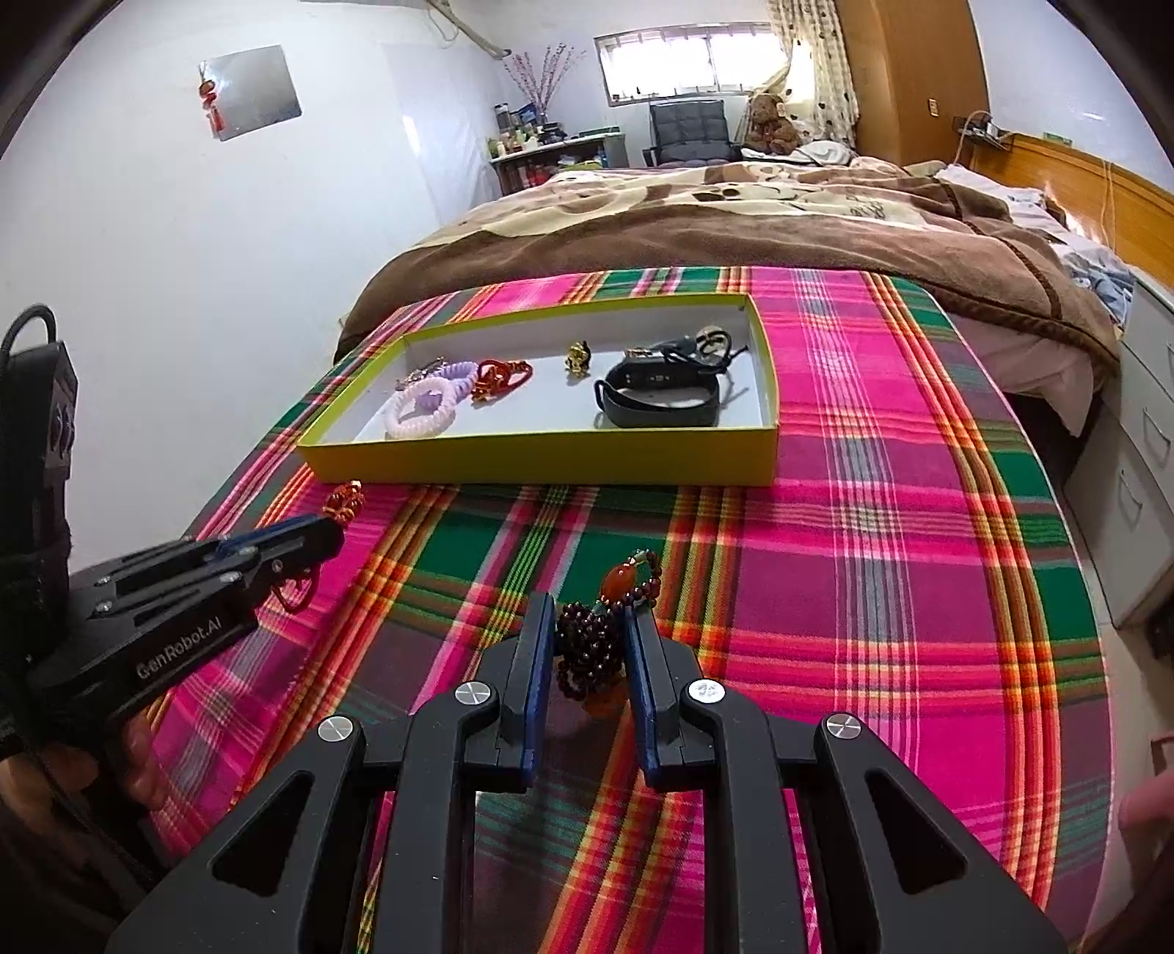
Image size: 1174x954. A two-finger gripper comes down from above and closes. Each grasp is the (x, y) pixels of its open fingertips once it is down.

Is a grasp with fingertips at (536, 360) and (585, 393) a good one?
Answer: No

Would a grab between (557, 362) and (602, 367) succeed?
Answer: Yes

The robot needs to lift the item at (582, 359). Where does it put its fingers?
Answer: [[555, 375], [606, 354]]

